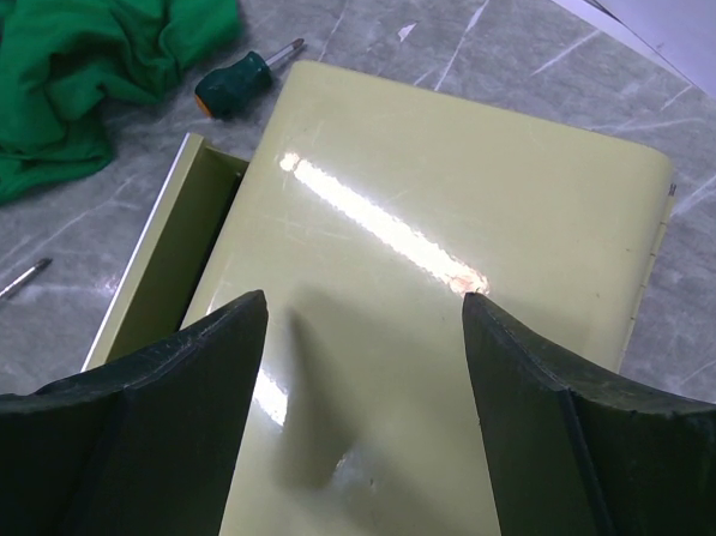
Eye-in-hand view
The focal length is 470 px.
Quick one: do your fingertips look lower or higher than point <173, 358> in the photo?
higher
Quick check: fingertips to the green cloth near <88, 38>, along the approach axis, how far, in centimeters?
23.2cm
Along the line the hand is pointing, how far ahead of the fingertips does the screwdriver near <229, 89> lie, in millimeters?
236mm
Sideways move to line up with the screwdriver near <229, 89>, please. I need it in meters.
0.109m to the left
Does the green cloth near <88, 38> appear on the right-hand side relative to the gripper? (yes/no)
no
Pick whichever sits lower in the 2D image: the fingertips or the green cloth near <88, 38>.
the fingertips
